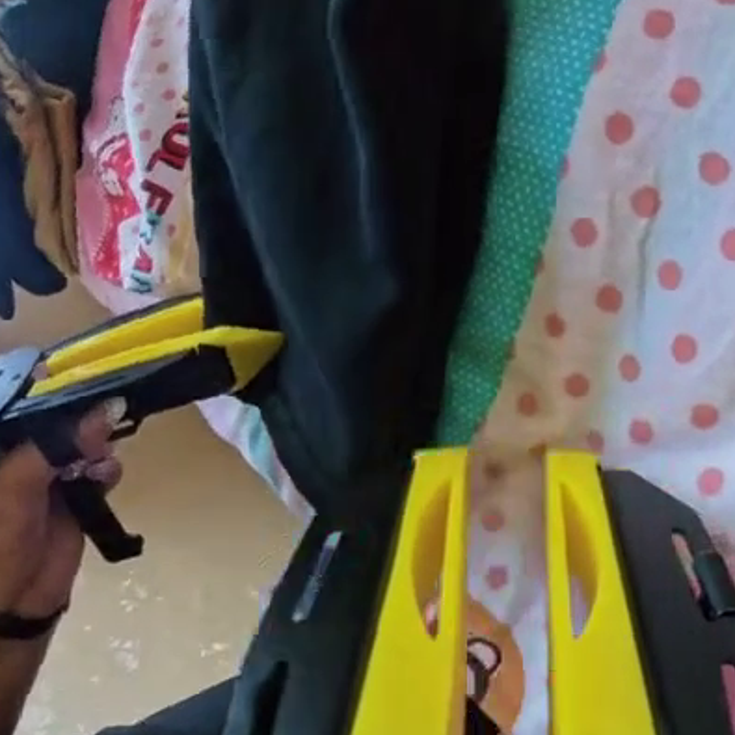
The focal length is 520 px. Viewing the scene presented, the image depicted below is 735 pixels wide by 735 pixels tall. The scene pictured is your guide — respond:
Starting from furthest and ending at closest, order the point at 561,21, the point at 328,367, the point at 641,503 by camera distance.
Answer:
the point at 328,367 → the point at 561,21 → the point at 641,503

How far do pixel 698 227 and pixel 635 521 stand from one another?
0.260 ft

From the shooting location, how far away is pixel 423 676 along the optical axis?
2.56 inches

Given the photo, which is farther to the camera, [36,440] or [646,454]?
[36,440]

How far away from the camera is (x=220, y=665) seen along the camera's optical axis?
2.646ft

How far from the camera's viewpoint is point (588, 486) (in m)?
0.097

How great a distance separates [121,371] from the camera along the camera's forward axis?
0.206 m

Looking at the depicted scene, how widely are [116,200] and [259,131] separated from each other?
0.975 feet

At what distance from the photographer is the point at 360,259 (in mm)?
166

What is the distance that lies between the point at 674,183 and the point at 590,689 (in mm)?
120

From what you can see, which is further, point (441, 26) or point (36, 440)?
point (36, 440)

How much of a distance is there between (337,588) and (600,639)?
44 mm

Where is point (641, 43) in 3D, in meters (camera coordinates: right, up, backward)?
(0.064, 0.088, -0.112)

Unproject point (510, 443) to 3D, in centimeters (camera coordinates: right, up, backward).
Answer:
(4.7, -2.5, -16.6)

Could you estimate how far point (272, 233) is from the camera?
188mm

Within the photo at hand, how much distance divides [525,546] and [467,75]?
0.148m

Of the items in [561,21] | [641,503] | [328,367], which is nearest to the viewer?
[641,503]

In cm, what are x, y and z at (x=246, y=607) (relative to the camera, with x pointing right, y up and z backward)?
(-25.1, -44.7, -93.6)

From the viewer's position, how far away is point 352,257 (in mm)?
169

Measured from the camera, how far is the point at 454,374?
0.593 feet

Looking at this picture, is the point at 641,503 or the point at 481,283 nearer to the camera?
the point at 641,503

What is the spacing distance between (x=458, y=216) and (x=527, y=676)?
156 mm

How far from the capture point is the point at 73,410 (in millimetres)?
199
